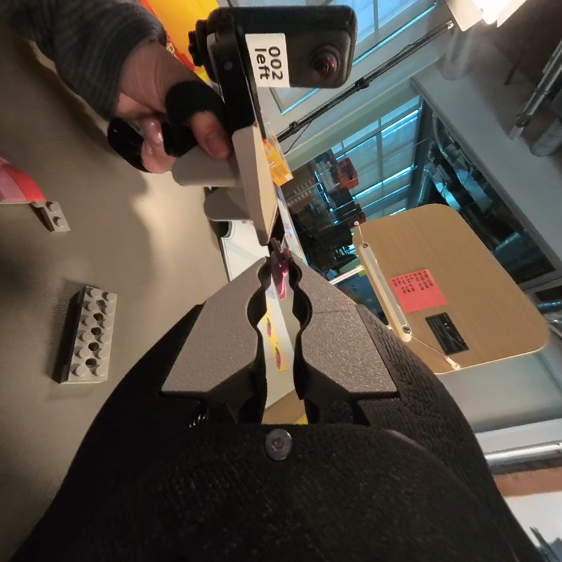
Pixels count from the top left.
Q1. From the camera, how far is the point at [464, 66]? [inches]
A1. That's 103.9 inches.

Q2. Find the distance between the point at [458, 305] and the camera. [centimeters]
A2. Around 43.1 centimeters.

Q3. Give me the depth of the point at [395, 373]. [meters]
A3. I'd say 0.069 meters.

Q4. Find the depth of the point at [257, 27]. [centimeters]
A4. Around 16.8 centimeters.

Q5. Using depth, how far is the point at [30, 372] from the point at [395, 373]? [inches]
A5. That's roughly 5.6 inches.

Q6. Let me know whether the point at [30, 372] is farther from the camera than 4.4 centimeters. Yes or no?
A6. yes

